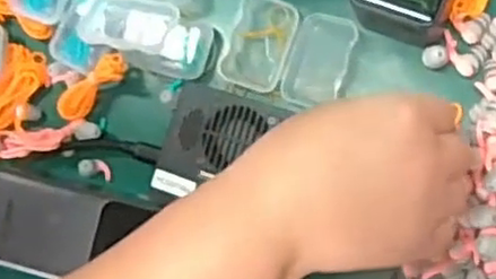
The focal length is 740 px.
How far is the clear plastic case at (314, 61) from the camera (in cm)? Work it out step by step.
Endpoints: (331, 15), (304, 110)
Actual size ≈ 5.9 cm
Size in the image = √((331 - 304)² + (110 - 15)²) = 99 px
Distance from the camera = focal length · actual size / size in the image = 740 · 5.9 / 99 = 44.1 cm
